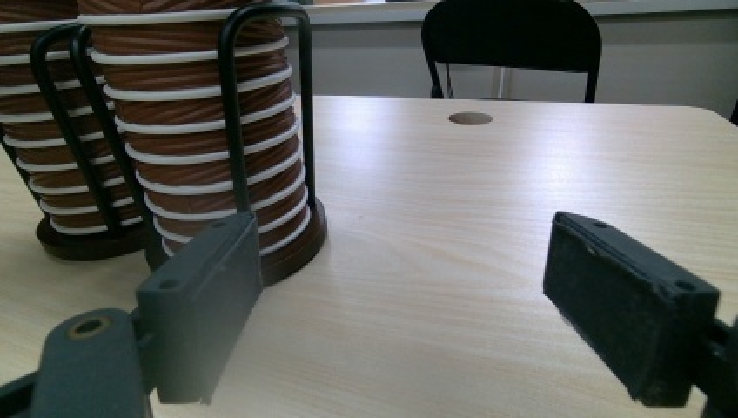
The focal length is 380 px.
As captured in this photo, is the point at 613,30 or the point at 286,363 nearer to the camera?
the point at 286,363

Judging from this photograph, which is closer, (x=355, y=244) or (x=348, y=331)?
(x=348, y=331)

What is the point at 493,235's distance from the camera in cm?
23.4

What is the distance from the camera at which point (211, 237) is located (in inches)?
3.39

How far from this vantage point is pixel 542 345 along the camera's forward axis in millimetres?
161

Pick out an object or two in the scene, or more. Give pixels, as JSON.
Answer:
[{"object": "black wire holder", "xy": [234, 115]}]

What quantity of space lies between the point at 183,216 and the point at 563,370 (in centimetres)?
18.2

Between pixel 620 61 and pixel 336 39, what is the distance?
110.2cm

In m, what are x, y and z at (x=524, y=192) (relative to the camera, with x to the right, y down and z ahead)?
(0.116, -0.012, 0.279)

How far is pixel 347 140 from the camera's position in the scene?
15.64 inches

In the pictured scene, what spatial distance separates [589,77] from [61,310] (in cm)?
102.7

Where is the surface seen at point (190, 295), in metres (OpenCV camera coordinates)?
(-0.032, 0.016, 0.067)

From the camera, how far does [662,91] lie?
4.347 feet

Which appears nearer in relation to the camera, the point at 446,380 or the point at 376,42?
the point at 446,380

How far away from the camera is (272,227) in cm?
20.1

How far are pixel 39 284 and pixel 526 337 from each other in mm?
265

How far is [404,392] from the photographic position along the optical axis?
0.147m

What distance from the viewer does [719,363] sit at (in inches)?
2.34
